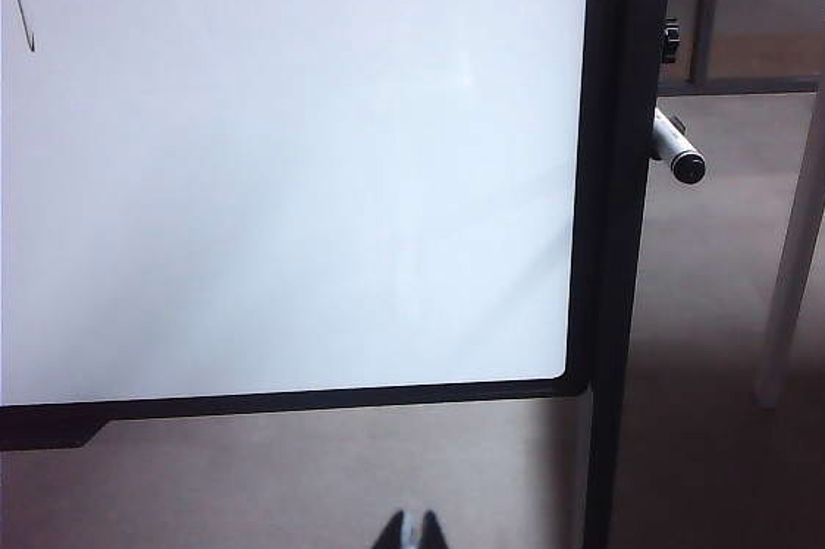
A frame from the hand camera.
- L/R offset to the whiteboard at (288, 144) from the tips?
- Just about 9.9 cm to the left.
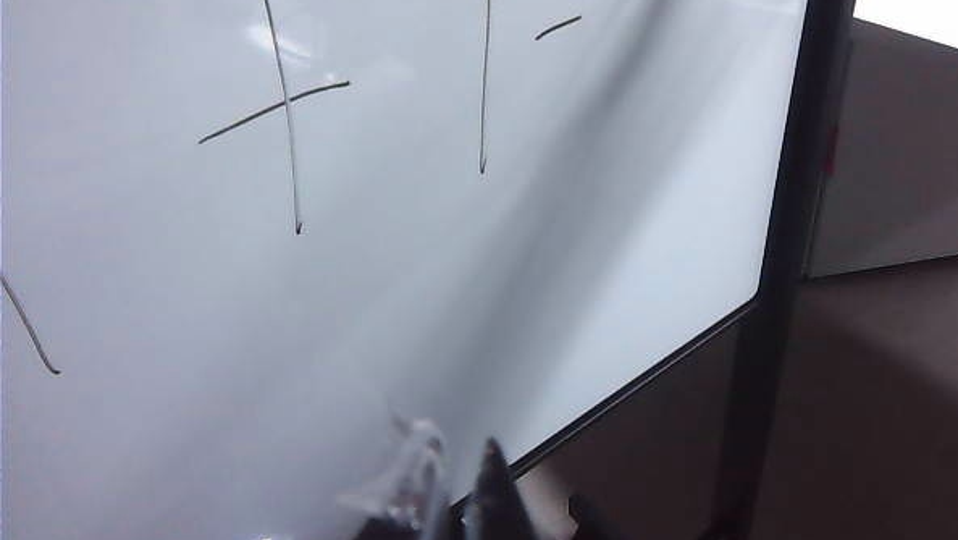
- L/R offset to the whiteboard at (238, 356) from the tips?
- Just about 11.8 cm to the left.
